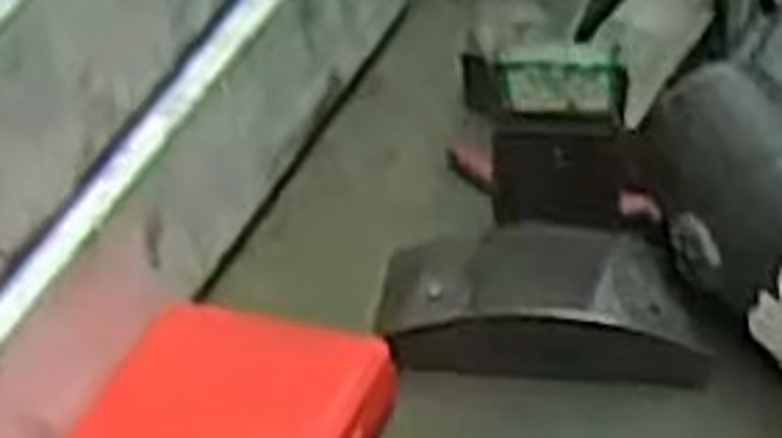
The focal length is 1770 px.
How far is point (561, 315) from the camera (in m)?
0.68
